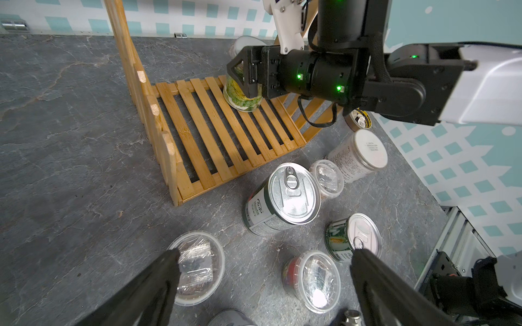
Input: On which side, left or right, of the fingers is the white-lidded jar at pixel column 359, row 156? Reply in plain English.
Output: Relative to the gripper, the white-lidded jar at pixel column 359, row 156 is on the right.
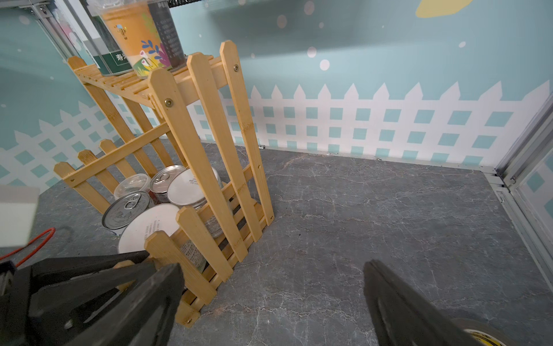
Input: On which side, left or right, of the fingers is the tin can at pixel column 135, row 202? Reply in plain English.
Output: Relative to the gripper, the tin can at pixel column 135, row 202 is on the left.
